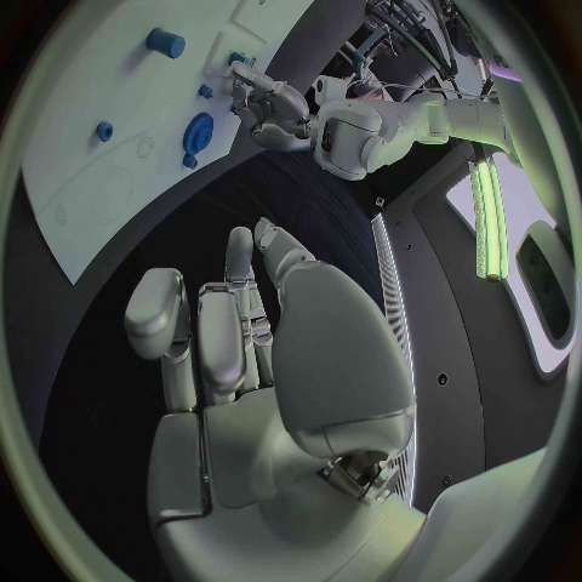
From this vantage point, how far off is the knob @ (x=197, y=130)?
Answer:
~18.1cm
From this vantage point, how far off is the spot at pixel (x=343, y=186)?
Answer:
~239.8cm
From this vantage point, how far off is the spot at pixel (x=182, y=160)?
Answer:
~21.5cm
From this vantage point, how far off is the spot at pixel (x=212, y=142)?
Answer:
~26.0cm
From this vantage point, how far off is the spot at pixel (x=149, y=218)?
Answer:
~23.1cm
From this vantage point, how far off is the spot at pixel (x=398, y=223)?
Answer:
~209.4cm
